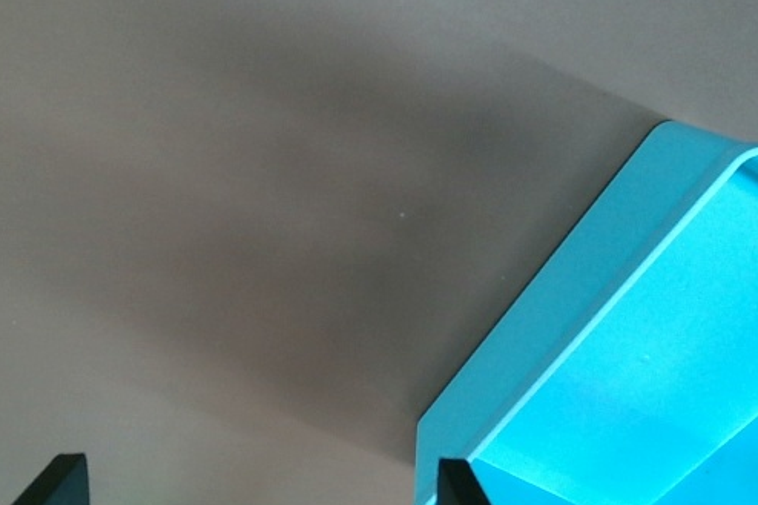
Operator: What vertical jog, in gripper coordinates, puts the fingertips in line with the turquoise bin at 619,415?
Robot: 102 millimeters down
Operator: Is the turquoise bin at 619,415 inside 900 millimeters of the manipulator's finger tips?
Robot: yep
